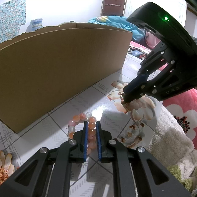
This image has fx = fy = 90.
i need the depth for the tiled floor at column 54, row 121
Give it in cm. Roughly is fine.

Approximately 12 cm.

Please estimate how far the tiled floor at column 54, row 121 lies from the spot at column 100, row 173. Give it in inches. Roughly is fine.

Approximately 4 in.

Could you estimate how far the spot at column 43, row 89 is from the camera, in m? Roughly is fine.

Approximately 0.10 m.

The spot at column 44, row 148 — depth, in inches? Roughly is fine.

Approximately 2 in.

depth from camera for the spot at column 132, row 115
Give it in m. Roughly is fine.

Approximately 0.15 m.

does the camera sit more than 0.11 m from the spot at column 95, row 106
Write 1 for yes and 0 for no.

1

